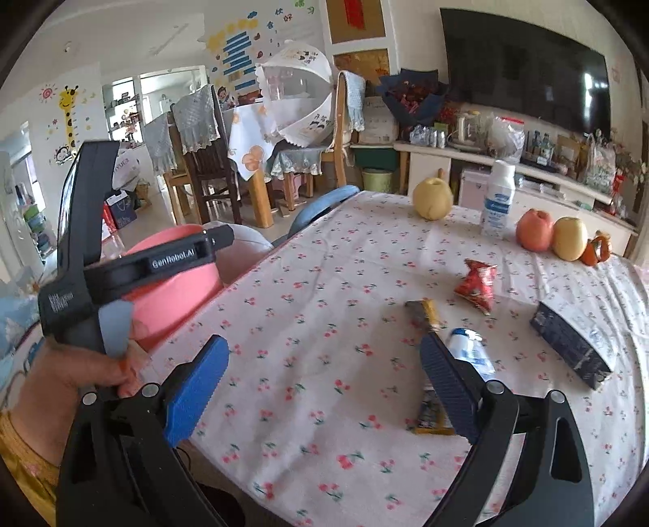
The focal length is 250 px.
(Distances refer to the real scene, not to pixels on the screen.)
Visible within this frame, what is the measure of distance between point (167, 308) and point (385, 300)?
265mm

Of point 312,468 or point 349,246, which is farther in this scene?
point 349,246

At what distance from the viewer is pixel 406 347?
222 mm

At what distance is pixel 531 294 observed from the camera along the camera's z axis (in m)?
0.250

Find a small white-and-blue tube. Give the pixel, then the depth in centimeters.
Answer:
(471, 349), 18.3 centimeters

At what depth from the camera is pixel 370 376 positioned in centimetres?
20.1

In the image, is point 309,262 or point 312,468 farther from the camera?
point 309,262

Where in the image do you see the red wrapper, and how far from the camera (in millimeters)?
(477, 286), 251 millimeters

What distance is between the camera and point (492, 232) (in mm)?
367

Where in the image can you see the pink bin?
[179, 280]

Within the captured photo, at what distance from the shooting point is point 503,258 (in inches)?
12.60

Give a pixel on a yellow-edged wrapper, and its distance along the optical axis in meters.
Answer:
[424,314], 0.229 meters

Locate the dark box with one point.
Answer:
[572, 345]

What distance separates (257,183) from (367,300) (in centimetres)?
129.0

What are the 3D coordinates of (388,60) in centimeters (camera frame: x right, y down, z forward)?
(41.4, -138.3, 119.3)

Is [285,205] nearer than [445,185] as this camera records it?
No

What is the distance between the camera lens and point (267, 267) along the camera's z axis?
0.351 m

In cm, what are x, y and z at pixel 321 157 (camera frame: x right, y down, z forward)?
(-3.0, -65.5, 137.3)

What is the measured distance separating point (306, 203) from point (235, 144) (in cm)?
73.9

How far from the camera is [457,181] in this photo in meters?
1.241

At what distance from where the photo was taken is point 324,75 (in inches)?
41.49

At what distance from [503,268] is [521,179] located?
1.203 metres
